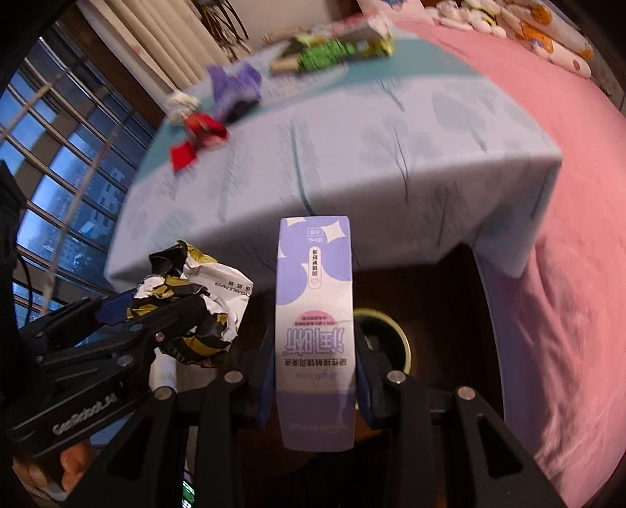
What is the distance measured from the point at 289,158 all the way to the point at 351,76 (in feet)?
0.617

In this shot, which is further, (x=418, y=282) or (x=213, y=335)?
(x=418, y=282)

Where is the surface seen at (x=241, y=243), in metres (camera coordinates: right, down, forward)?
(-0.075, -0.026, 0.240)

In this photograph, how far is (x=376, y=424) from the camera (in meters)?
0.064

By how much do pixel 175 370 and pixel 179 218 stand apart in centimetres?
54.3

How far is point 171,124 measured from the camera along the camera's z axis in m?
0.343

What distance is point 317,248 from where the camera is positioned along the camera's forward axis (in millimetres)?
113

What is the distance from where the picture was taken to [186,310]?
4.63 inches

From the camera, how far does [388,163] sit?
187 millimetres

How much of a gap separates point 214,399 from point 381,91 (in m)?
0.332

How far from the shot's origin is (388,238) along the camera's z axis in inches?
10.43

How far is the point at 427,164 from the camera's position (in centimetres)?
17.6

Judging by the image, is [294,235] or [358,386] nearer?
[358,386]

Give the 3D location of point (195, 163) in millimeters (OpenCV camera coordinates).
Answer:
(-166, -149, 285)

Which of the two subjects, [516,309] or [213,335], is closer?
[213,335]

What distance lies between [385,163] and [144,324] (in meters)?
0.209

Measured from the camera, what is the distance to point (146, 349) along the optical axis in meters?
0.079

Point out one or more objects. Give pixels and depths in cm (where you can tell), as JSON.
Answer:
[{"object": "purple-and-white carton", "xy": [315, 312], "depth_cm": 10.1}, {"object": "yellow-rimmed bin", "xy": [391, 335]}]
